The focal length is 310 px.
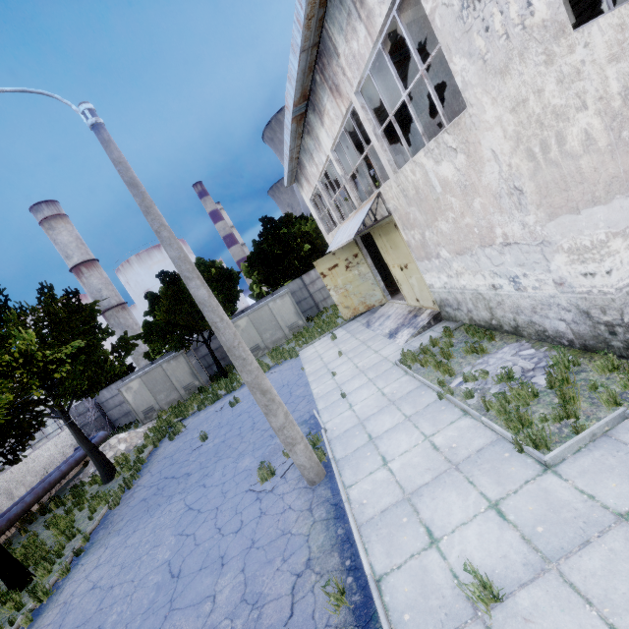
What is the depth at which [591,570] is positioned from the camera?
3.40 m

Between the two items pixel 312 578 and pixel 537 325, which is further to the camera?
pixel 537 325

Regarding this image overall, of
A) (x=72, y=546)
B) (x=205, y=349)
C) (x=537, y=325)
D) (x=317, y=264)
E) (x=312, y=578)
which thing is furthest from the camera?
(x=205, y=349)

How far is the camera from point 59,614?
7.61 metres

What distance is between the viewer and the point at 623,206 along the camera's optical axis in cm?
515

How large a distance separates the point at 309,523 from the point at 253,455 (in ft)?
13.9

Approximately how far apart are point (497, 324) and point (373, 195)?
6.09m

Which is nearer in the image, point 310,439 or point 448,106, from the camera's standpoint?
point 310,439

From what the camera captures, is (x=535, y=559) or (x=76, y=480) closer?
(x=535, y=559)

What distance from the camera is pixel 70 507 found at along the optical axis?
1386cm

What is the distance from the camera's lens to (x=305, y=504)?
665 centimetres

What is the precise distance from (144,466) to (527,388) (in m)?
15.7

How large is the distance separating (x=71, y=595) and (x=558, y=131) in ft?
47.9

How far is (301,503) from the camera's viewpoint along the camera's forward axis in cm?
674

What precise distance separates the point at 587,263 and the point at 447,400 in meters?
3.82

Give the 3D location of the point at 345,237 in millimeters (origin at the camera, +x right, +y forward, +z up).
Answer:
(1264, 12844, 3151)

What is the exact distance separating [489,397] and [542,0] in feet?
22.1

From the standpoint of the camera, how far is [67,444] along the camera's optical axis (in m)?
21.4

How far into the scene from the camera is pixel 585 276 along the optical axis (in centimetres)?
559

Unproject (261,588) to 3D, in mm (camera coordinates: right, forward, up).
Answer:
(-892, 5336, -4644)

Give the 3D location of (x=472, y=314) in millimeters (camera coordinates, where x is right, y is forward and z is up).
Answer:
(4929, 9828, -15)

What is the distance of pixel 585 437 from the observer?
4.67 meters

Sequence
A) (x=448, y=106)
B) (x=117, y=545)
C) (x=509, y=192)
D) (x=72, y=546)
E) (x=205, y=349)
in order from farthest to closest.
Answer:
(x=205, y=349) > (x=448, y=106) > (x=72, y=546) > (x=117, y=545) > (x=509, y=192)
